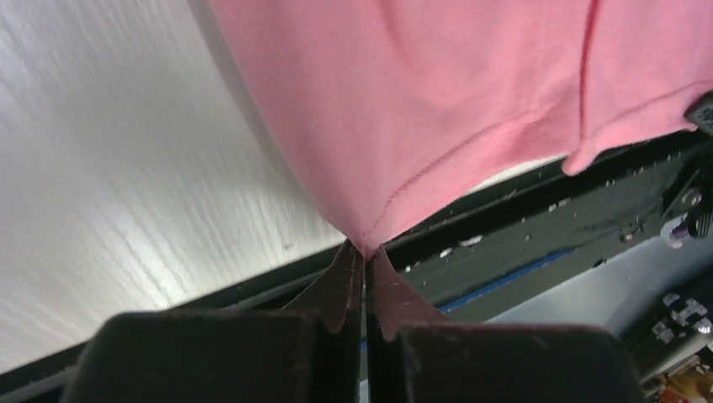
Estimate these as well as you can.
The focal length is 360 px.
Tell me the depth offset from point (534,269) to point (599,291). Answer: About 5.0 inches.
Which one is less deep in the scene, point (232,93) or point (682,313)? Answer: Point (232,93) is nearer.
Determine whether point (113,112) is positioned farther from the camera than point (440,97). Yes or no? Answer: no
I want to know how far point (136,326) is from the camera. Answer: 1.3 inches.
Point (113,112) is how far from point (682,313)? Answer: My estimate is 27.7 inches.
